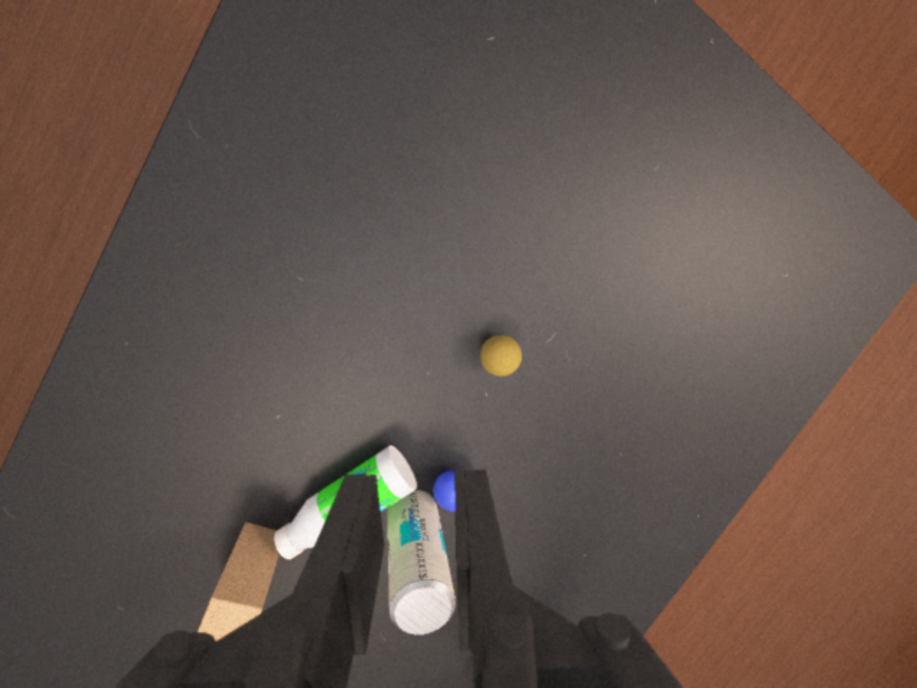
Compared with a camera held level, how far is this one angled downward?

Approx. 72 deg

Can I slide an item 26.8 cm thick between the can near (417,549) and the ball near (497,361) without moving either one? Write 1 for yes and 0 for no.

0

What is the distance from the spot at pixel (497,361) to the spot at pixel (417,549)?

Approx. 17.9 cm

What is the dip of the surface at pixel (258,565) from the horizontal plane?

Approx. 90 deg

